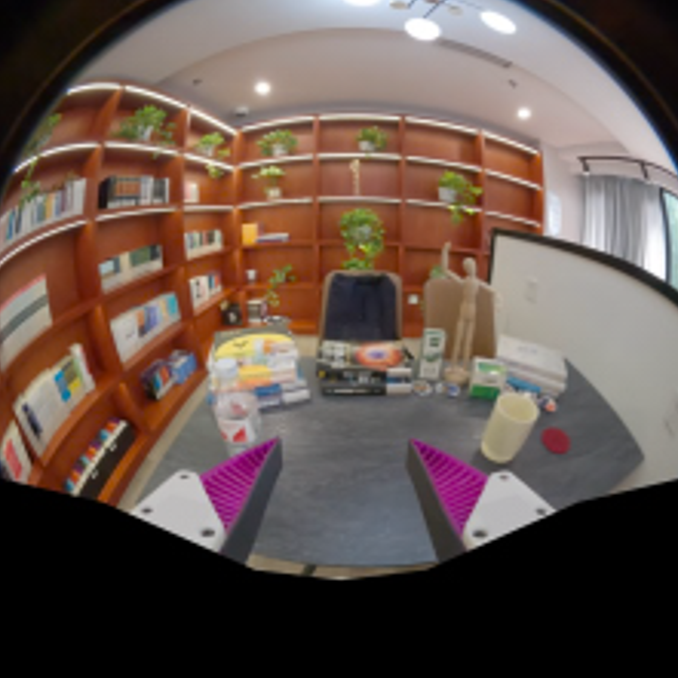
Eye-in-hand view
Is a pale yellowish cup-like container in the frame? (yes/no) yes
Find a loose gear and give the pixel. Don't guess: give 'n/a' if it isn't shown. n/a
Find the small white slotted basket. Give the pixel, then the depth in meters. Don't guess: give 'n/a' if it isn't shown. n/a
How much distance separates the camera from the grey table at column 335, row 424 in meters? Answer in a sentence. Don't guess: give 'n/a' if it isn't shown. In camera coordinates, the grey table at column 335, row 424 has a depth of 0.54 meters.
